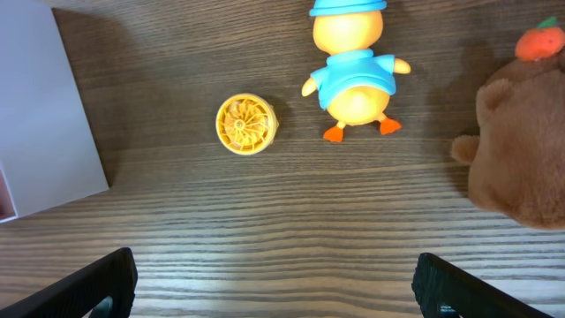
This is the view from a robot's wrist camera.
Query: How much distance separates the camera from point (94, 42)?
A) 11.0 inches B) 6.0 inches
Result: A)
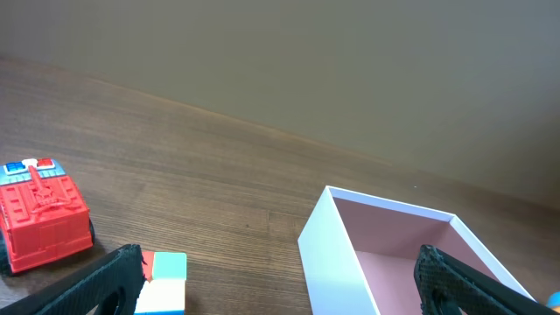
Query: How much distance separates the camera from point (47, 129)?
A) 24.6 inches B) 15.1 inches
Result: B)
